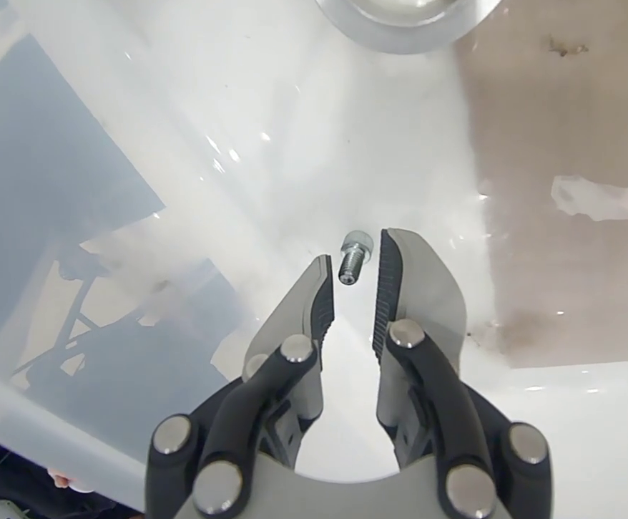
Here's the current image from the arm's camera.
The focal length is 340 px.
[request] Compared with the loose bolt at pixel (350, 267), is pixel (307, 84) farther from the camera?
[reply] No
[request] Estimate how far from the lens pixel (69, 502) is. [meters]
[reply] 0.818 meters
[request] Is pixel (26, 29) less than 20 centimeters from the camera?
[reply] Yes
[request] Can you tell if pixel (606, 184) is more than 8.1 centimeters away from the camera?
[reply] Yes
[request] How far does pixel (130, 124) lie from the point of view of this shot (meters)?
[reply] 0.127 meters
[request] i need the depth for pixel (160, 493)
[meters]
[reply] 0.065 meters
